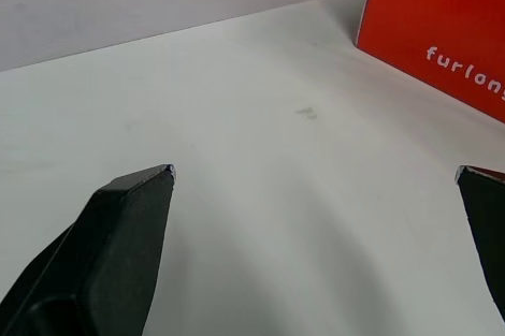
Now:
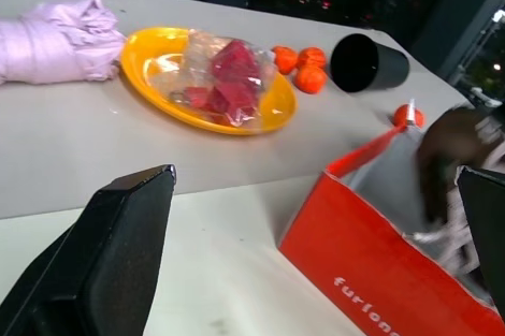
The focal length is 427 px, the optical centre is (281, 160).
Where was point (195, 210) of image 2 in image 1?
[260, 27]
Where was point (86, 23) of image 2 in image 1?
out of view
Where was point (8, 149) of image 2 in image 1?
[64, 5]
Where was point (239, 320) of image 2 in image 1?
[328, 106]
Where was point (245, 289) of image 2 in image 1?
[329, 82]
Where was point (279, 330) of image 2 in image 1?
[374, 110]
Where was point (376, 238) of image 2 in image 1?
out of view
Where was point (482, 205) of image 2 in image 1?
on the gripper
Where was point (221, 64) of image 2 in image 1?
out of view
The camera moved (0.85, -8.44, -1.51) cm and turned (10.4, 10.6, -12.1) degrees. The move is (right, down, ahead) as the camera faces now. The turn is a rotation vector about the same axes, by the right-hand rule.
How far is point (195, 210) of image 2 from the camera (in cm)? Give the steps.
Same point in image 1: (260, 27)
Lens distortion: small
Without the rotation = (260, 27) rotated by (-10.4, -10.6, 12.1) degrees = (202, 96)
Shift in y = 96 - 210 = -114 px
Pixels from centre = 96 - 160 = -64 px
Depth = (focal length * move down - pixels from centre * move ahead) / shift = (427 * (-8.44) - (-64) * (-1.51)) / (-114) = (-3603.88 - 96.64) / (-114) = -3700.52 / (-114) = 32.5 cm
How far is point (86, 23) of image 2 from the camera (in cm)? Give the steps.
Same point in image 1: out of view, so can't triangulate
Depth by eye ~ 35.8 cm
